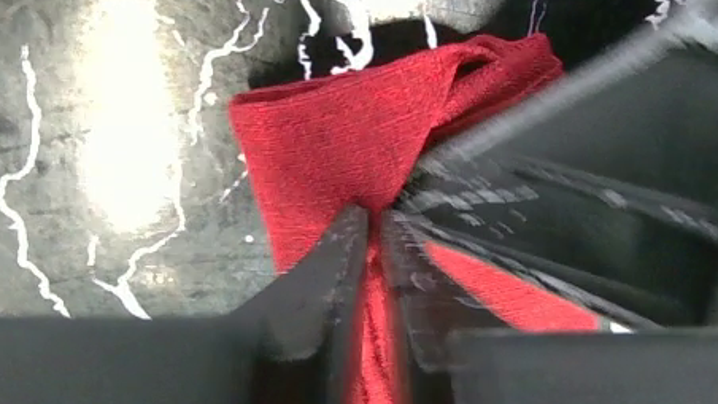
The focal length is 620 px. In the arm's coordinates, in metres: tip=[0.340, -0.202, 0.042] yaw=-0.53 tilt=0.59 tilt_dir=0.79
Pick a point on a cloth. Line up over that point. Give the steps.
Cloth: pixel (329, 145)
Spot straight below the gripper: (375, 224)
Error right in the image ~ -0.011 m
Error up in the image ~ 0.018 m
Image right, in the arm's axes = (cos(yaw), sin(yaw)) = (cos(-0.53), sin(-0.53)) = (0.863, -0.506)
Image up, in the arm's axes = (-sin(yaw), cos(yaw)) = (0.506, 0.863)
Move = error right * image right + error up * image up = -0.011 * (0.863, -0.506) + 0.018 * (0.506, 0.863) = (0.000, 0.021) m
New position = tip + move = (0.340, -0.202) + (0.000, 0.021) = (0.340, -0.181) m
Distance to move = sqrt(0.000**2 + 0.021**2) = 0.021 m
Lined up to begin with (within 0.02 m)? 0.021 >= 0.02, so no
